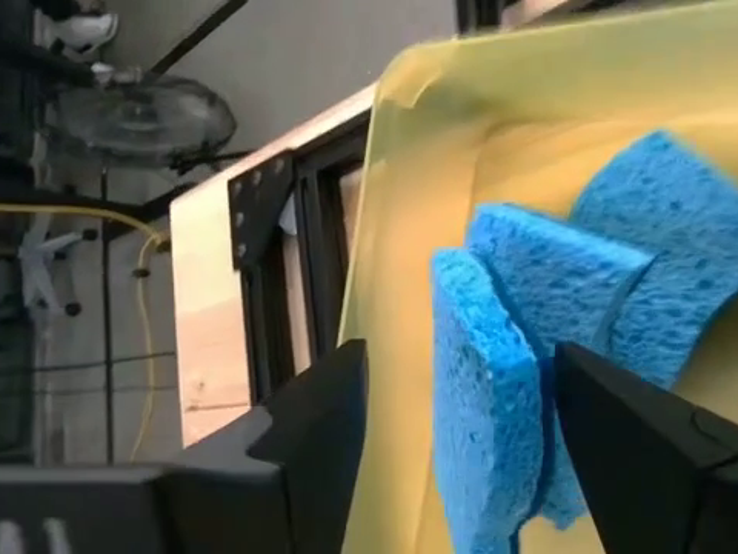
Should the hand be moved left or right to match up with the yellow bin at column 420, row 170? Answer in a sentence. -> The yellow bin at column 420, row 170 is positioned to the gripper's left.
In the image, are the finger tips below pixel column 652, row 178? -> Yes.
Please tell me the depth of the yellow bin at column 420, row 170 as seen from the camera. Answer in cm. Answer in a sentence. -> The camera sees the yellow bin at column 420, row 170 at a depth of 22.6 cm.
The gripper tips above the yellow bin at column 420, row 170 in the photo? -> No.
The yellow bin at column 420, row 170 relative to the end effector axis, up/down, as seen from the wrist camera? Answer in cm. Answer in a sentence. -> For the arm to point straight at the yellow bin at column 420, row 170, its up/down shift in the gripper's own frame is 2.5 cm up.
